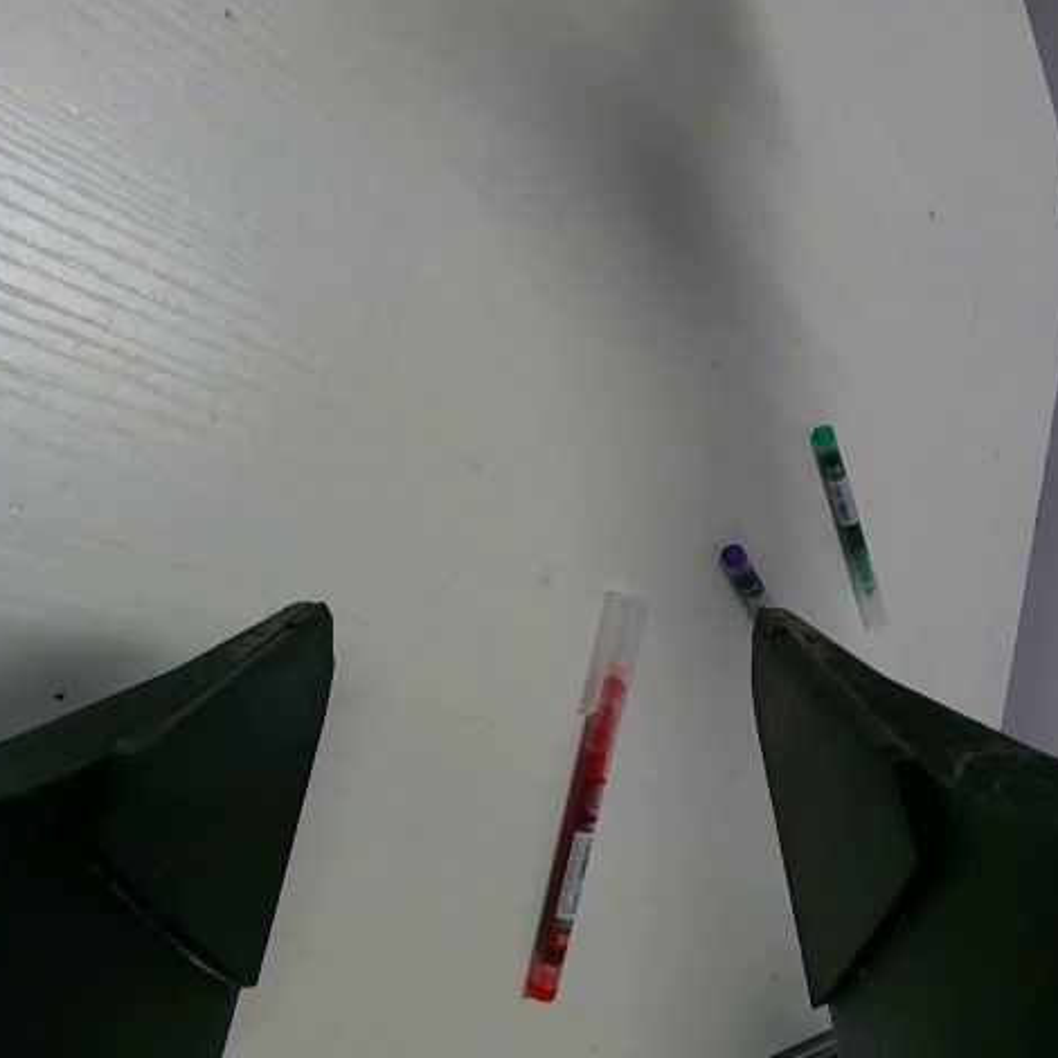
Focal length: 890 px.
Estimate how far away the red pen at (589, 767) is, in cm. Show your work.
Real span ≈ 14.2 cm
Endpoints: (539, 1001), (627, 596)
Apparent span = √((627 − 539)² + (1001 − 596)²) = 414 px
Distance from the camera = focal length × real span / apparent span = 890 × 14.2 / 414 = 30.5 cm
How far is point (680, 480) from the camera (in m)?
0.341
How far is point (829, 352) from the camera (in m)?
0.429
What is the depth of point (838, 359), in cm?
43.7
